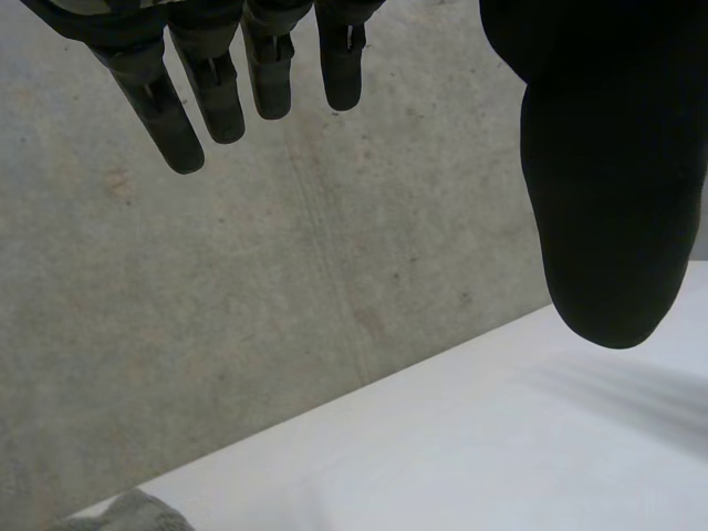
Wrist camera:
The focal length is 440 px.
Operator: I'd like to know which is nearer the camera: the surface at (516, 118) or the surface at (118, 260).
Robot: Of the surface at (516, 118) and the surface at (118, 260), nearest the camera position is the surface at (118, 260).
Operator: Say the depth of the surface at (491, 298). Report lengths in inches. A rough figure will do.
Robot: From where the picture was taken, the surface at (491, 298) is about 30 in away.
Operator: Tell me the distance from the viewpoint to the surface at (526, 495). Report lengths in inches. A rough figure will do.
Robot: The camera sees the surface at (526, 495) at a depth of 14 in.
